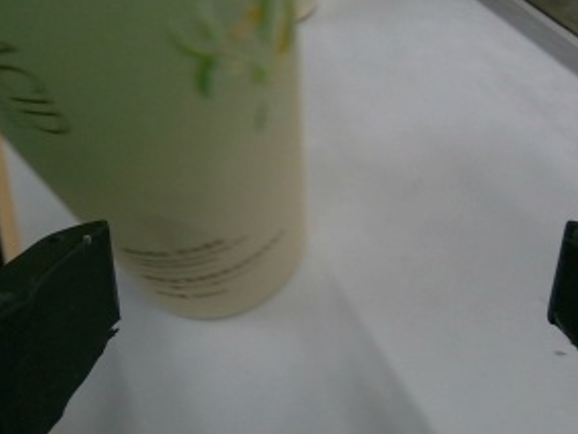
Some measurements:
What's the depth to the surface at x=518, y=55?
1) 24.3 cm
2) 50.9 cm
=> 1)
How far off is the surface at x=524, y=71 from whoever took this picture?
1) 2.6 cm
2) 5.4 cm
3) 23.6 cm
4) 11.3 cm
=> 3)
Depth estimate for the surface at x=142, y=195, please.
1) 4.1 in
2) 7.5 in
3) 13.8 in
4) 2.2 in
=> 1)
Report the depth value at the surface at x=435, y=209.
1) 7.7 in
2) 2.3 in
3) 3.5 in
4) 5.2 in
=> 1)
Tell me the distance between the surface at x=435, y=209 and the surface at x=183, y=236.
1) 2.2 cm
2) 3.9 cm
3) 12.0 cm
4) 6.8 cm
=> 3)
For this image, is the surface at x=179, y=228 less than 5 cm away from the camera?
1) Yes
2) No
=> 2)
